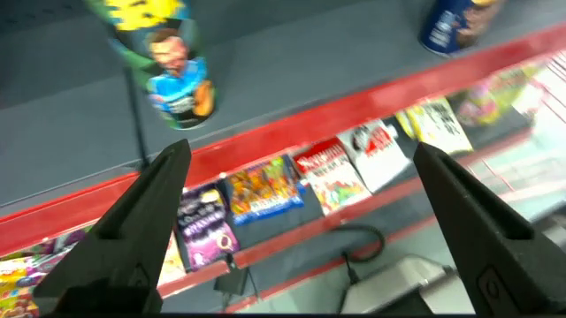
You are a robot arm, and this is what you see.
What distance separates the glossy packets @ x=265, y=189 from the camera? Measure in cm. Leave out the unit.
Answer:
66.4
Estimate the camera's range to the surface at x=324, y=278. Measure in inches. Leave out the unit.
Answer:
41.7
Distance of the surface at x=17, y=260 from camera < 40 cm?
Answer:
nope
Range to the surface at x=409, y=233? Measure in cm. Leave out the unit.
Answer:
110.4
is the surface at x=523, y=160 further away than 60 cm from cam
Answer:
yep
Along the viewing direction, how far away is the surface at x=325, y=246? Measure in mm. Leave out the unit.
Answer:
1028
